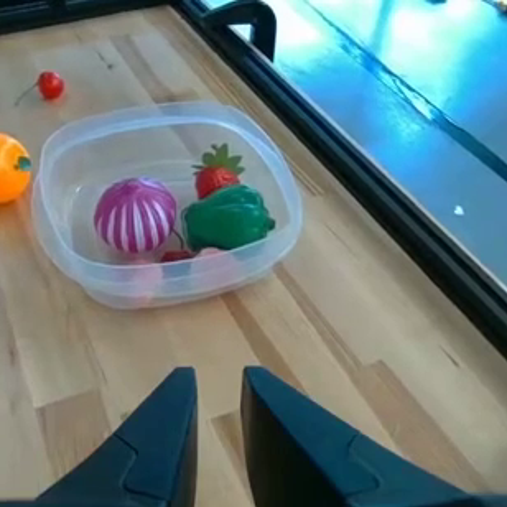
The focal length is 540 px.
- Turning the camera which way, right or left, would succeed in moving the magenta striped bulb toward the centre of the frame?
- Left
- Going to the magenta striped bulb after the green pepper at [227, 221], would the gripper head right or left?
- Left
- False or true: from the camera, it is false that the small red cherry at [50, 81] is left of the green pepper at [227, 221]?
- False
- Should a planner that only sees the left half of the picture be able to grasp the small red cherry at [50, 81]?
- Yes
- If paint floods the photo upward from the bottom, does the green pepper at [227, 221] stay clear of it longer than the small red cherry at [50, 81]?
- No
